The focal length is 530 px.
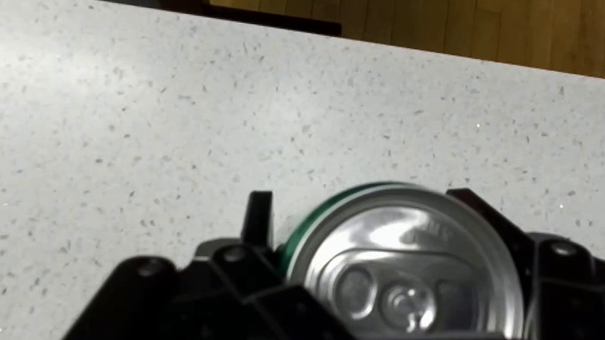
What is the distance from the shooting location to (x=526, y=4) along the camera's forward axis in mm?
1188

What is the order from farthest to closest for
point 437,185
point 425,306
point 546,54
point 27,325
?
point 546,54 → point 437,185 → point 27,325 → point 425,306

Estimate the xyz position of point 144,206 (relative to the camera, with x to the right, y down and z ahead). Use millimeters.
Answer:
(-70, 16, 232)

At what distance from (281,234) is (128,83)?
0.321 feet

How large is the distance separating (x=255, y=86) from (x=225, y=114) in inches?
0.75

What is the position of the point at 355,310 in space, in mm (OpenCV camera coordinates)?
(12, 33, 126)

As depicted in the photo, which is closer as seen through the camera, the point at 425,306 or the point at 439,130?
the point at 425,306

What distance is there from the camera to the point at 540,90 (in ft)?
0.868

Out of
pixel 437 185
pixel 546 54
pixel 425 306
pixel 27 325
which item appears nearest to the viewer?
pixel 425 306

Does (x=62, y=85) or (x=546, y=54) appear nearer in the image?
(x=62, y=85)

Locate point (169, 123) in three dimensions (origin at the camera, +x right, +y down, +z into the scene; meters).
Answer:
(-0.061, -0.021, 0.238)

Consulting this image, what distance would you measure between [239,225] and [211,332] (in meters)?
0.118

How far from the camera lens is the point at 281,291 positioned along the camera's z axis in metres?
0.103

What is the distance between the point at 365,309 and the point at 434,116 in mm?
150

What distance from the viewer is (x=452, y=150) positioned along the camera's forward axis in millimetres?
255

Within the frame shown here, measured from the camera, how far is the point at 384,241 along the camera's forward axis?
12.9 cm

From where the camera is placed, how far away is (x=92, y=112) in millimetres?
234

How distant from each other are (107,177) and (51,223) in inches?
1.22

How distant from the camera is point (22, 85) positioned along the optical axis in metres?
0.231

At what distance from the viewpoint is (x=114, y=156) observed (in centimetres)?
23.3

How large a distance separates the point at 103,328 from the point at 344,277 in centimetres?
5.6

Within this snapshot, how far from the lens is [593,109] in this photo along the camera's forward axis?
0.267 metres

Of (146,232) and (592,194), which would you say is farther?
(592,194)
